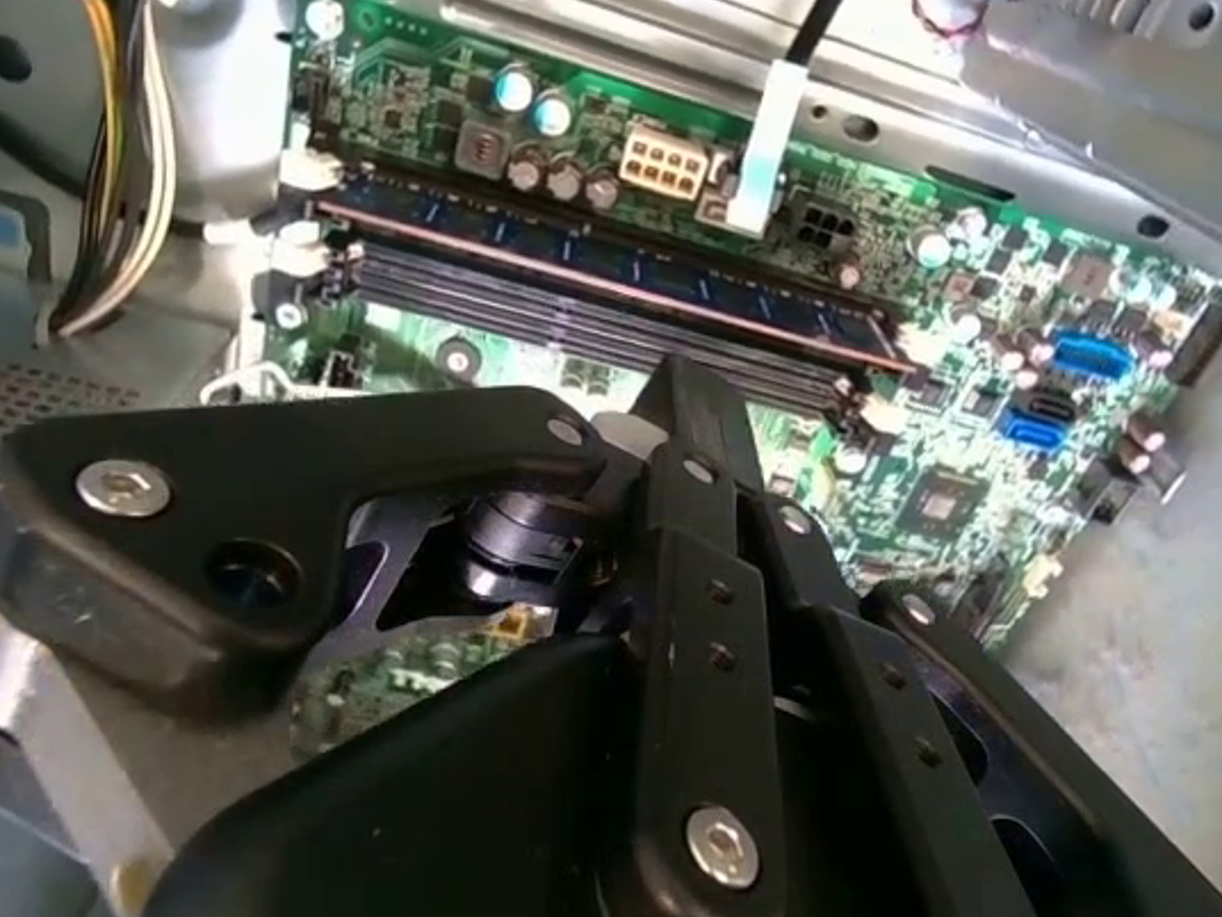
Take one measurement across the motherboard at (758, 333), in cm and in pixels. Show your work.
Real size ≈ 23.3 cm
Endpoints: (339, 184), (1176, 482)
Apparent size = √((1176 − 339)² + (482 − 184)²) = 888 px
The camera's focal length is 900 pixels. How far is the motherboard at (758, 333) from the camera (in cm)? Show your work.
Depth = focal length × real size / apparent size = 900 × 23.3 / 888 = 23.6 cm
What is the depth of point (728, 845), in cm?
6.3
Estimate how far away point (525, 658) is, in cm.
8.2
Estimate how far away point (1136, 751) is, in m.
0.24
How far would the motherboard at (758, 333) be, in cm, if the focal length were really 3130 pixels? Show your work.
Depth = focal length × real size / apparent size = 3130 × 23.3 / 888 = 82.1 cm
